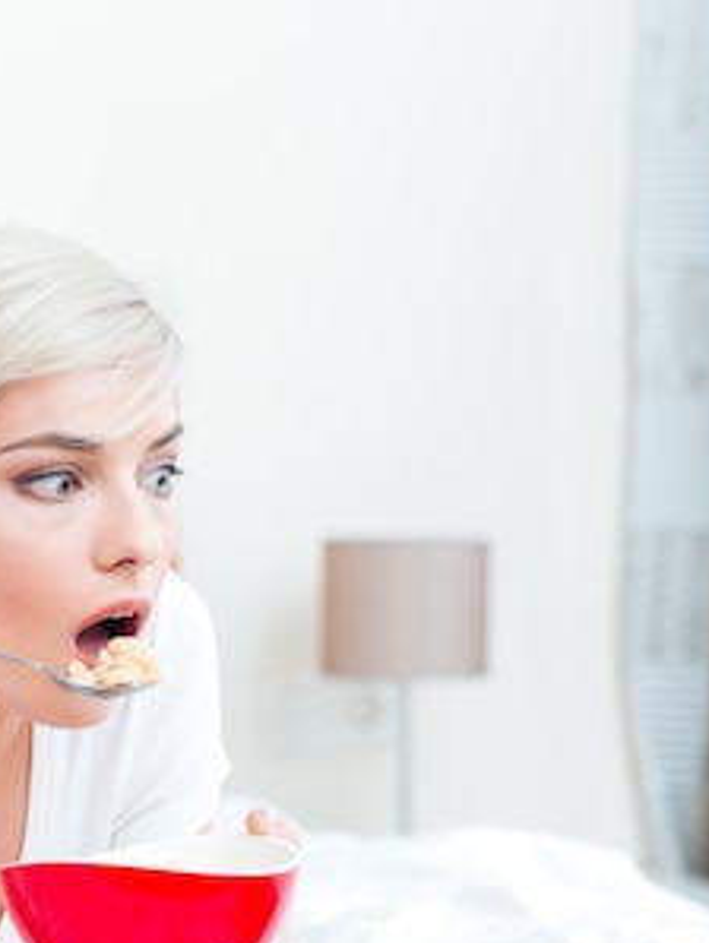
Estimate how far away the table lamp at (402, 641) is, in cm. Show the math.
Edges: (404, 537), (404, 833)
Real size ~ 39.2 cm
Size in the image = 833 - 537 = 296 px
Focal length ~ 2340 px
Depth = focal length * real size / size in the image = 2340 * 39.2 / 296 = 309.9 cm
